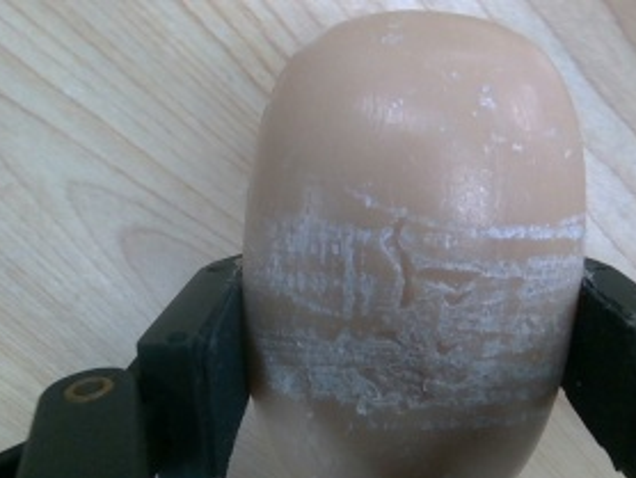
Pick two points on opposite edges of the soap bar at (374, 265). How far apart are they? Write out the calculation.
Actual size ~ 4.9 cm
Opposite edges: (243, 260), (581, 273)
Size in the image = sqrt((581 - 243)**2 + (273 - 260)**2) = 338 px
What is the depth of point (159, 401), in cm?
6.6
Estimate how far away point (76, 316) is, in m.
0.119
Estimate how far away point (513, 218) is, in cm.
6.2
